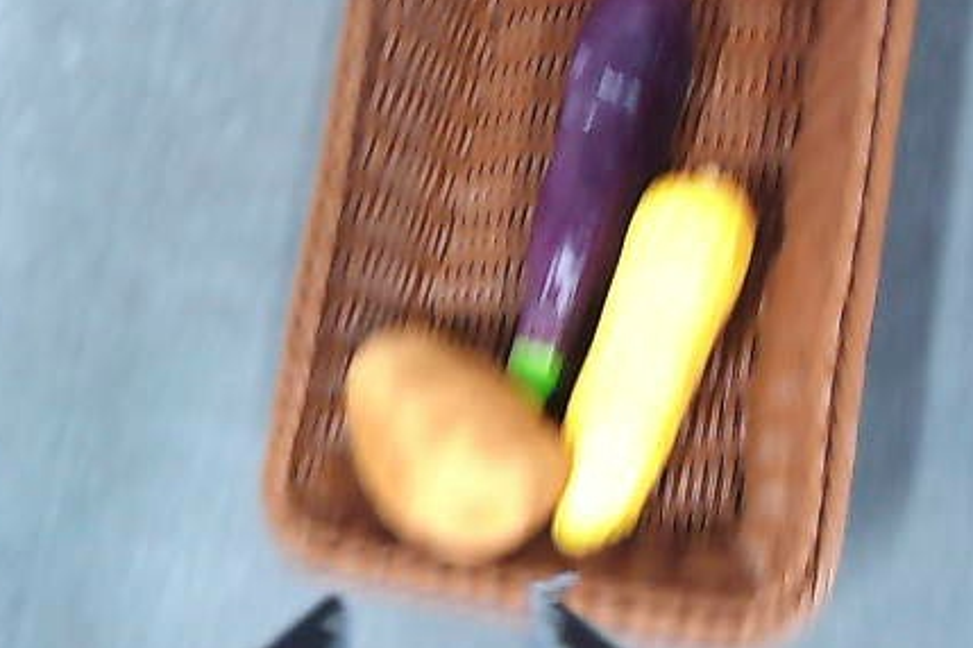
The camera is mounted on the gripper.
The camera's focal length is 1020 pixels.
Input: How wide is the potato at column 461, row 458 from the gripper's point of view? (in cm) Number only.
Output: 8.4
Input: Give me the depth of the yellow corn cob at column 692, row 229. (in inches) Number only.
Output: 13.0
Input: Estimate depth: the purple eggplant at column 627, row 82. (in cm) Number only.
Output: 34.4
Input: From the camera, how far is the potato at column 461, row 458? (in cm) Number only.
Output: 31.6
